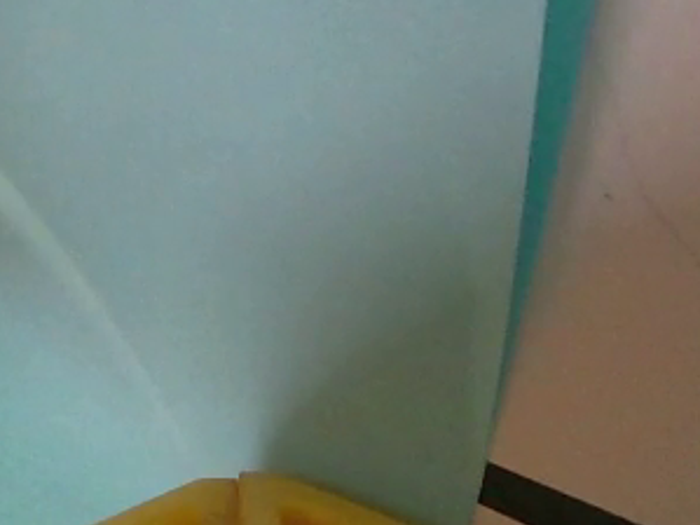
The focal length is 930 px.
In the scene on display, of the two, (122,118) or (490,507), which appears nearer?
(490,507)

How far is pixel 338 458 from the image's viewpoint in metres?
0.091

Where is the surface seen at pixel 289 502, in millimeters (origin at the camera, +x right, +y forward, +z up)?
(-6, 85, -21)

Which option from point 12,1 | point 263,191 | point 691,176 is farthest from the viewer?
point 12,1

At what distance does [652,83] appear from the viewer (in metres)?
0.068

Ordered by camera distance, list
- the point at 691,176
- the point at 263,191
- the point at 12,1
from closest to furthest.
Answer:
the point at 691,176 < the point at 263,191 < the point at 12,1

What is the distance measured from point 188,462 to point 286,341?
0.022m

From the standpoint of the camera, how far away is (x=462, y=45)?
76mm

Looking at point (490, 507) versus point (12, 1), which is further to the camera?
point (12, 1)

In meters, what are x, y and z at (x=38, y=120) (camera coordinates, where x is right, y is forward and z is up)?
(-0.039, 0.112, 0.018)

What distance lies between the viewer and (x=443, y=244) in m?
0.080

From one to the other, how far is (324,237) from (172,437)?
3.3 cm

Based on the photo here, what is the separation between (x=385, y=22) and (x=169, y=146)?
0.030 m

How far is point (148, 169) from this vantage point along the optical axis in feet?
0.331

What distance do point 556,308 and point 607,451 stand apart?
0.037 feet

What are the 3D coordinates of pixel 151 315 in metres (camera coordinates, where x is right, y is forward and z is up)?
(-0.023, 0.104, -0.006)

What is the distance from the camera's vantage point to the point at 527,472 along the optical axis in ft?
0.260

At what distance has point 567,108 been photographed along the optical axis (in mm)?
72

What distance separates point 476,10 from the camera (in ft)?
0.245

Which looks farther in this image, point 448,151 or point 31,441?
point 31,441

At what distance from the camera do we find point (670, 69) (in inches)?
2.65

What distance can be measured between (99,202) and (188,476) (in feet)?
0.109
